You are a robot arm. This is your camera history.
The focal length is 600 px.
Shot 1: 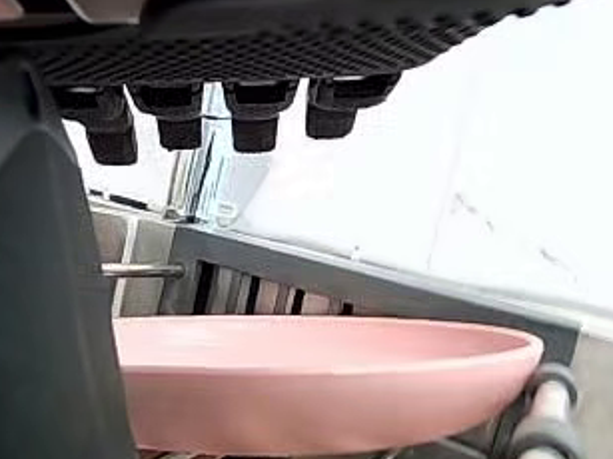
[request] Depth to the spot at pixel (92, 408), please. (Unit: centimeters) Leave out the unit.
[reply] 5.9
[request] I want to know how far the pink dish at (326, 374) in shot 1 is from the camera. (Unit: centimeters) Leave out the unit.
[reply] 11.8
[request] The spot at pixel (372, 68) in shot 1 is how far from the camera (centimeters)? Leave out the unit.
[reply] 8.6
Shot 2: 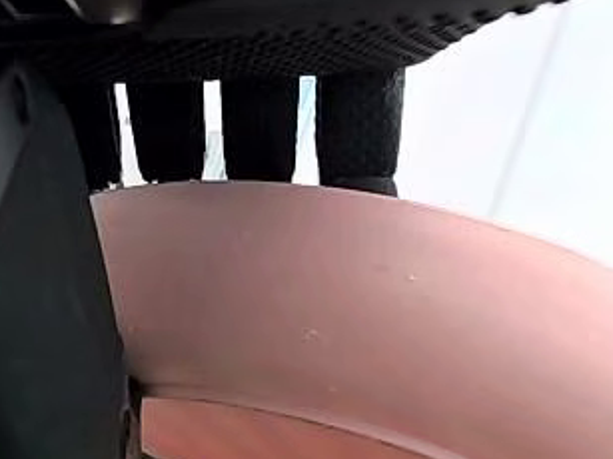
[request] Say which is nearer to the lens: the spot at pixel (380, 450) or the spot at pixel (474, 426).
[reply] spot at pixel (474, 426)
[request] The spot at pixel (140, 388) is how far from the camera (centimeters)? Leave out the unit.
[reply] 9.5
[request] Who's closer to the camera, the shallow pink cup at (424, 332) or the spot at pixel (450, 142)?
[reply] shallow pink cup at (424, 332)
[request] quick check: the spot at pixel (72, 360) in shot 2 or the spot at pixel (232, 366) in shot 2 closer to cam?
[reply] spot at pixel (72, 360) in shot 2
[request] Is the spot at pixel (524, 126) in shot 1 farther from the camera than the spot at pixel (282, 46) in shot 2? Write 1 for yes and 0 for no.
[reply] 1
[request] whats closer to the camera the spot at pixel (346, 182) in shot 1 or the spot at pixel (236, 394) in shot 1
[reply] spot at pixel (236, 394) in shot 1
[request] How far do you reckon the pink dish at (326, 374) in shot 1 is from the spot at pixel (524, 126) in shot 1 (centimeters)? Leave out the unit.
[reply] 38.1
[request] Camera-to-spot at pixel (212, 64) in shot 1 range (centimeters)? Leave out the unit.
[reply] 7.7
